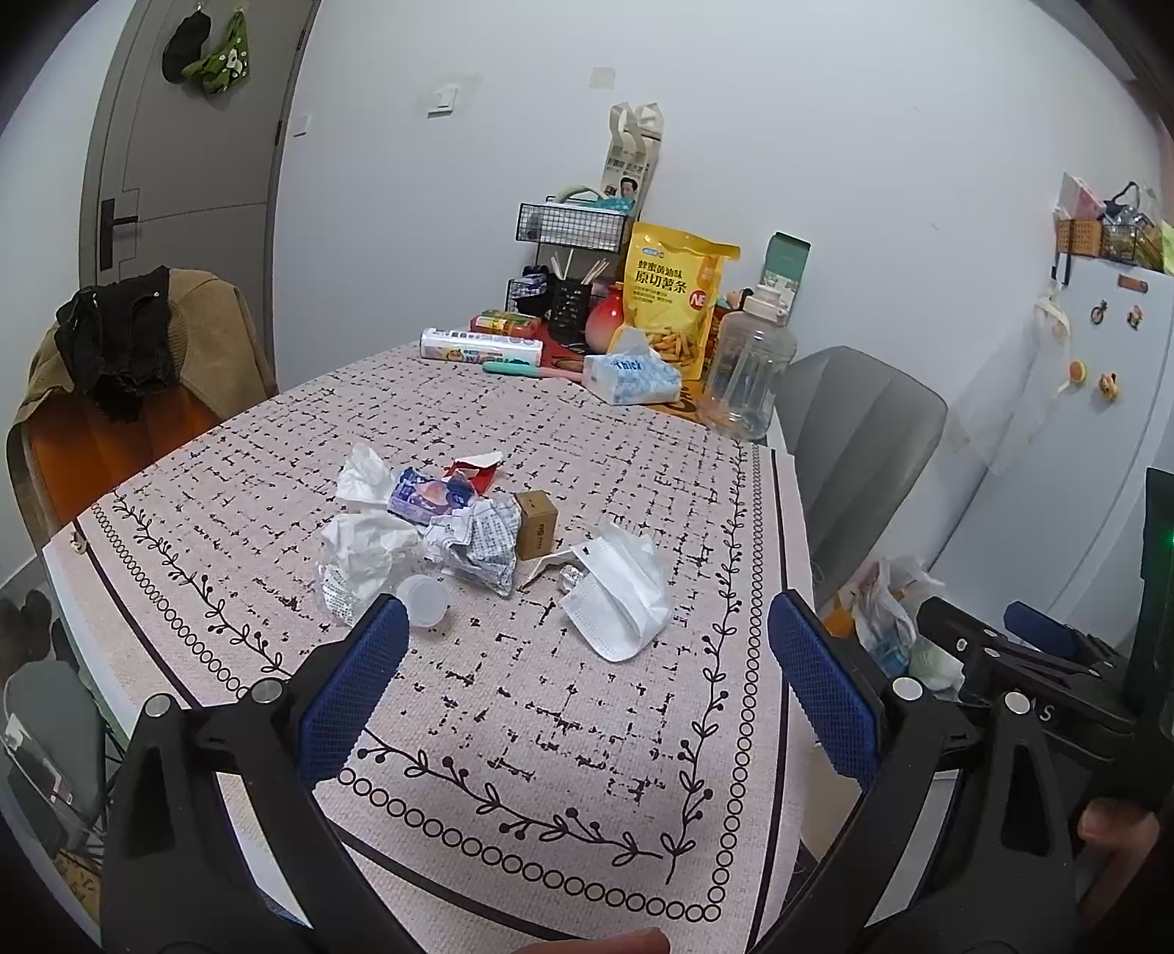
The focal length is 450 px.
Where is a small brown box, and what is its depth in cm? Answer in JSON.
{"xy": [536, 523], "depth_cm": 33.8}
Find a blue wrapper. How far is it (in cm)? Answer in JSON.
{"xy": [425, 492], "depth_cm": 35.2}
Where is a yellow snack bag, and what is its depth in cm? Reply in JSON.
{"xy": [672, 290], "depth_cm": 76.6}
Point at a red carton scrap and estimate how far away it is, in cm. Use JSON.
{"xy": [477, 470], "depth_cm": 41.6}
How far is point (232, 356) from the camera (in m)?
0.552
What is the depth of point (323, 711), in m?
0.067
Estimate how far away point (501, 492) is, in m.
0.427
